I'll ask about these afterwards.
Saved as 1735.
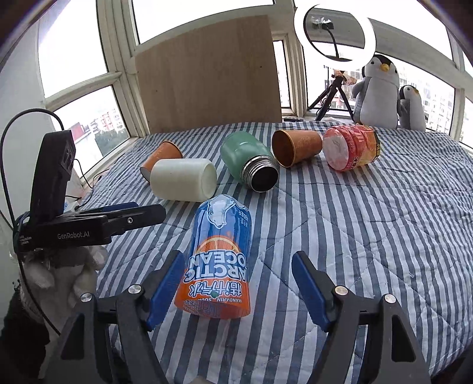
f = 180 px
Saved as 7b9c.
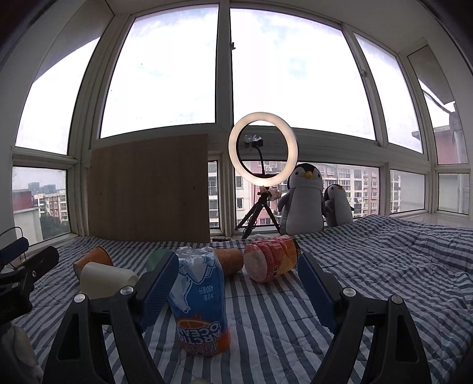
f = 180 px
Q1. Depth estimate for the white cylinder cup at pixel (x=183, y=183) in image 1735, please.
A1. 26.7 cm

